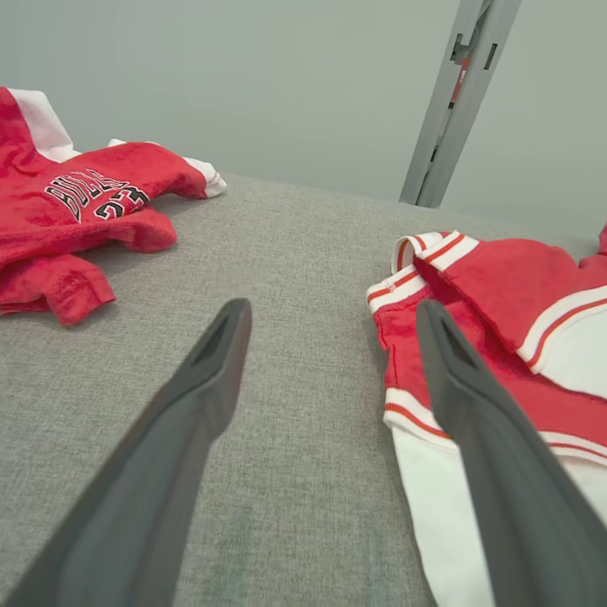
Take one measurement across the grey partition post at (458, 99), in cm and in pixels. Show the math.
True size ≈ 7.6 cm
Edges: (434, 91), (479, 107)
Size in pixels = √((479 - 434)² + (107 - 91)²) = 48 px
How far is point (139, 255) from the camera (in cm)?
26.0
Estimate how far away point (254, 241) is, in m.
0.294
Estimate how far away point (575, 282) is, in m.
0.271
